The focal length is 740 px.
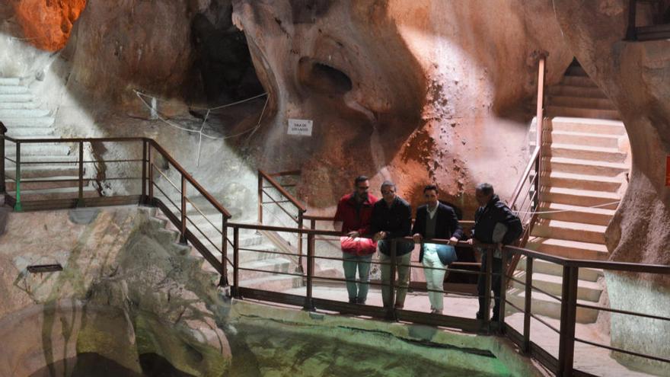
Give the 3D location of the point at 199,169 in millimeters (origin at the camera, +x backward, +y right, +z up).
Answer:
(-13570, -2489, 351)

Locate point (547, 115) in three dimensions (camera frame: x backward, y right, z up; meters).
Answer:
(-11.27, 3.25, 1.12)

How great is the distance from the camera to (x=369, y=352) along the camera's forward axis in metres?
8.17

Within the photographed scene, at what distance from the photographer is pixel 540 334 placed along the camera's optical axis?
24.8 ft

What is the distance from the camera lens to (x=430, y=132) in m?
11.4

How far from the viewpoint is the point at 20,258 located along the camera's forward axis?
921 centimetres

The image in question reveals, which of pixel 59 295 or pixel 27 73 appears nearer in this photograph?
pixel 59 295

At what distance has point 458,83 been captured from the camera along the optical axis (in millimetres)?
11281

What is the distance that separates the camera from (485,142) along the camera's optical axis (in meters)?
11.3

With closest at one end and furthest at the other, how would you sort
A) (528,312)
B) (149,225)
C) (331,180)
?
1. (528,312)
2. (149,225)
3. (331,180)

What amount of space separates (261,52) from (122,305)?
528 centimetres

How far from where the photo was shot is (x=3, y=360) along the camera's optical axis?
8766 millimetres

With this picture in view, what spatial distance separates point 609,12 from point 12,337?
7.72m

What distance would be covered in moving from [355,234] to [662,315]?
3.14 m

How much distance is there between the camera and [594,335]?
8219 mm

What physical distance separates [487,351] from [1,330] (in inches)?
224

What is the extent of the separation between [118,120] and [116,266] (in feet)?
15.0

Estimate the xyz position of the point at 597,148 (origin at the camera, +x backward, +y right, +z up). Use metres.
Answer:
(-10.53, 3.75, 0.58)

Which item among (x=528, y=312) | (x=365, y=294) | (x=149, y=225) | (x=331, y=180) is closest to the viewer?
(x=528, y=312)

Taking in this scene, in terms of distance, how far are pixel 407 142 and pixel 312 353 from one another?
428 cm

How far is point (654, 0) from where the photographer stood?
7410mm

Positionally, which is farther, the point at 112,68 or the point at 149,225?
the point at 112,68

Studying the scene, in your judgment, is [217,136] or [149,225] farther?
[217,136]
